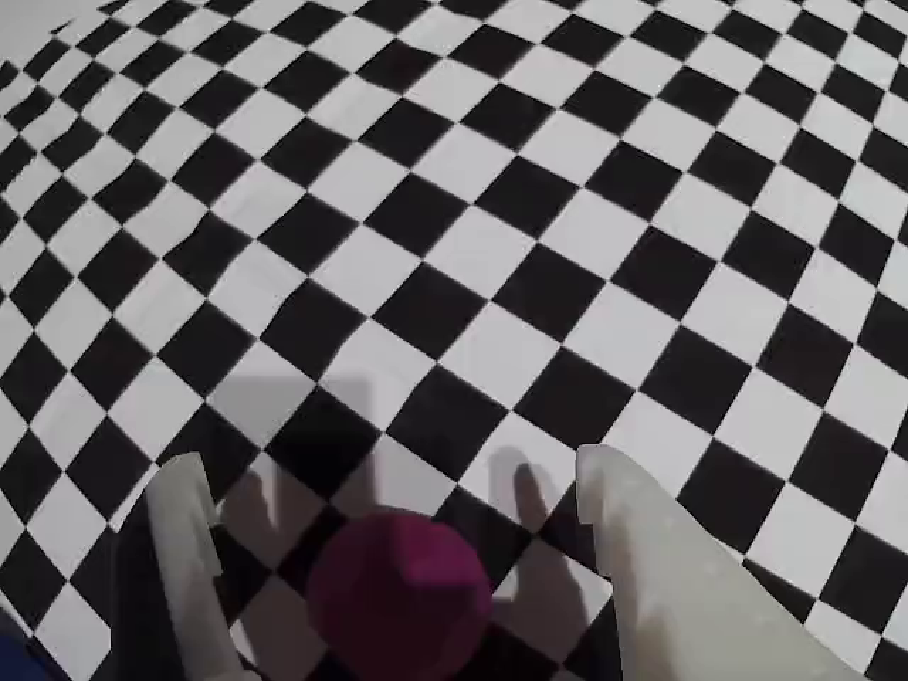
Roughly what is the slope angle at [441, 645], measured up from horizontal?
22°
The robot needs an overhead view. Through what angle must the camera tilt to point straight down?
27°
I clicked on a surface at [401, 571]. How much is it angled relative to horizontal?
2°
